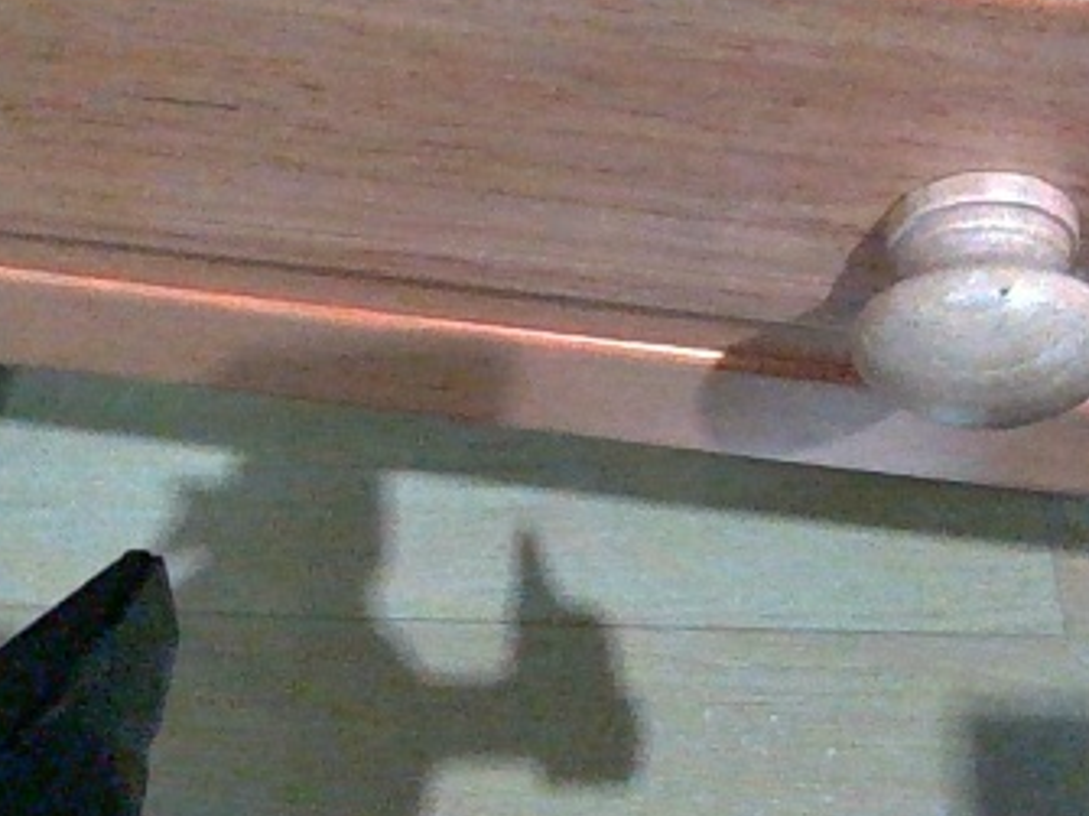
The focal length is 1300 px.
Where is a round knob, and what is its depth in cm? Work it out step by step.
Position in the image: (986, 336)
Edges: (991, 173), (991, 427)
Apparent size = 427 - 173 = 254 px
True size: about 2.5 cm
Distance from the camera = focal length * true size / apparent size = 1300 * 2.5 / 254 = 12.8 cm
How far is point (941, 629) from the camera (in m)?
0.439
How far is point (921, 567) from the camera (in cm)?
44.9
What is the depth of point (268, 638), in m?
0.434
